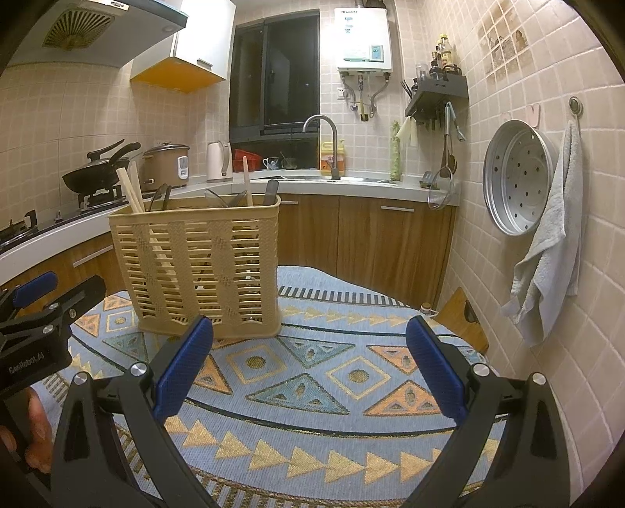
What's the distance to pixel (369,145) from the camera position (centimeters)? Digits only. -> 139.5
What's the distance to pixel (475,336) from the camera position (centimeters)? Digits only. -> 56.9
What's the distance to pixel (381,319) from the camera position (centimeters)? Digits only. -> 29.4
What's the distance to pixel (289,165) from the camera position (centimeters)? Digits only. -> 159.0
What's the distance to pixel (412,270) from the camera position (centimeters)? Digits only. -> 103.3
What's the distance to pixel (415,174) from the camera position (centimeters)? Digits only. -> 124.9
